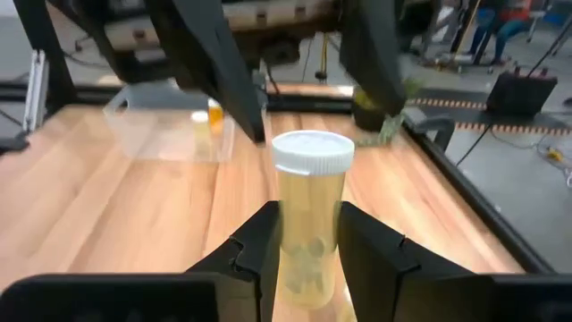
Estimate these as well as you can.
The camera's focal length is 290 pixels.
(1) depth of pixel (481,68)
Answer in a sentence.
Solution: It's about 4.173 meters away.
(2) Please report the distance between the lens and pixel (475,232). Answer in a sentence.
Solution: Its depth is about 0.400 meters.
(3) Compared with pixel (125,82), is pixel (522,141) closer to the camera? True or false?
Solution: false
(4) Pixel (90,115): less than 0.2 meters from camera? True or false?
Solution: false
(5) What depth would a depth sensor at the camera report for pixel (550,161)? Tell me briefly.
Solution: Looks like 2.256 meters.
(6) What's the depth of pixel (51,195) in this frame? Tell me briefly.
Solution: Roughly 0.388 meters.
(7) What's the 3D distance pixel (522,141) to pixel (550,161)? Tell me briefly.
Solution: Close to 0.286 meters.
